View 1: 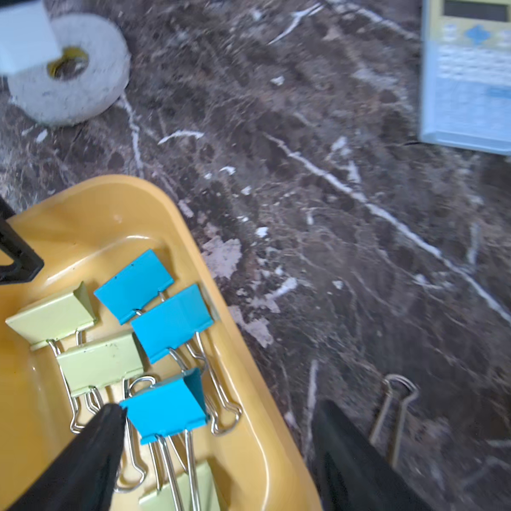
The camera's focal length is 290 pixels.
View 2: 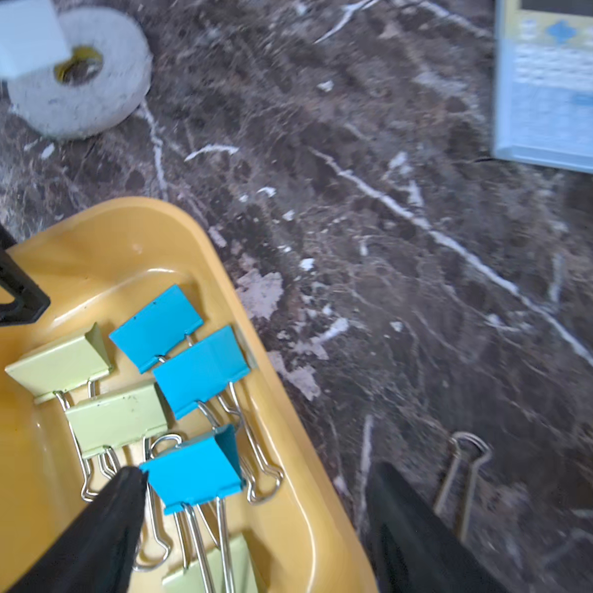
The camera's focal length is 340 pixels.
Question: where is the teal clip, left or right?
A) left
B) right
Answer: A

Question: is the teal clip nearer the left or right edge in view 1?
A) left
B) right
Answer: A

